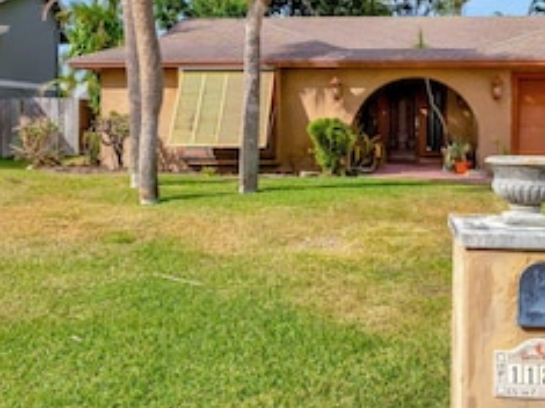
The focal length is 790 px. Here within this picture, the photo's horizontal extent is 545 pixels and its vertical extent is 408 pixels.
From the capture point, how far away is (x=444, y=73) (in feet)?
57.6

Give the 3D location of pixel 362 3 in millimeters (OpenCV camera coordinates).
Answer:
(3909, -8644, 33302)

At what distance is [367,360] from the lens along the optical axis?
233 inches

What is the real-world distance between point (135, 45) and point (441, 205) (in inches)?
243

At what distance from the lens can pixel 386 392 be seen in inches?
211

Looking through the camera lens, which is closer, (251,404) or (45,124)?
(251,404)

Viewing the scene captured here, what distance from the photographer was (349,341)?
632 centimetres

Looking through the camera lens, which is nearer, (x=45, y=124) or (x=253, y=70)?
(x=253, y=70)

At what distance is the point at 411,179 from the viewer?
15.9 m

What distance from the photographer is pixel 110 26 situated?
26.4 m

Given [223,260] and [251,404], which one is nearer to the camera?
[251,404]

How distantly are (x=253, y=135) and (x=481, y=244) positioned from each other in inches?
428

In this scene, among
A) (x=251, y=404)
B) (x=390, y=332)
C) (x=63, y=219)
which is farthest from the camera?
(x=63, y=219)

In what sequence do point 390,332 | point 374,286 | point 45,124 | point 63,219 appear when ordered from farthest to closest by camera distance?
point 45,124 → point 63,219 → point 374,286 → point 390,332

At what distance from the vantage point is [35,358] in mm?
6196

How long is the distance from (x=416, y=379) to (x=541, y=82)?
1375cm

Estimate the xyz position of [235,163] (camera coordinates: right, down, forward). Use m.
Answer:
(-0.81, -0.96, 18.39)

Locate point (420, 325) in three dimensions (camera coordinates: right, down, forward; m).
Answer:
(1.26, 1.01, 6.68)

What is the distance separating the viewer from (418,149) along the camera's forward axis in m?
20.6

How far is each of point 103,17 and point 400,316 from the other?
21.6m

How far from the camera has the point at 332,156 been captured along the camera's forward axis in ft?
55.7

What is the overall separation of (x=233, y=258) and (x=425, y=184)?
6.72 metres

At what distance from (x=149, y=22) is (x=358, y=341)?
25.0 feet
